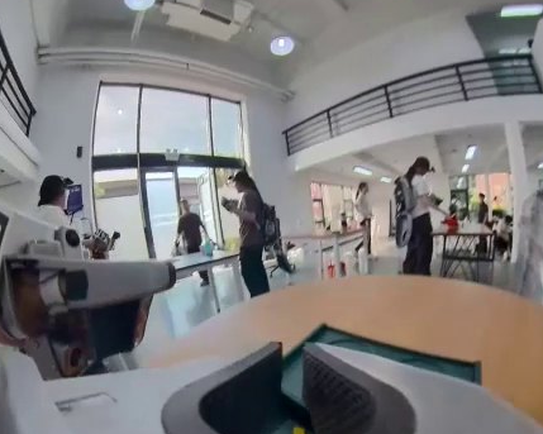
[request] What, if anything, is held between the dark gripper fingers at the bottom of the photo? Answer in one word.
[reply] Nothing
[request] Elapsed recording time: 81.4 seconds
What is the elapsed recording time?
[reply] The elapsed recording time is 81.4 seconds.
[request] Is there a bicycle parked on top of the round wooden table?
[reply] No, there isn't.
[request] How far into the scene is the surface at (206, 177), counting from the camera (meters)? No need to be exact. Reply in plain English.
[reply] I'd say 4.4 meters.
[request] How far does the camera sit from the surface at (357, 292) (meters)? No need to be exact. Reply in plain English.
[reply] Approximately 0.6 meters.
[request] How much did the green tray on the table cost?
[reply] Can't tell from the photo.
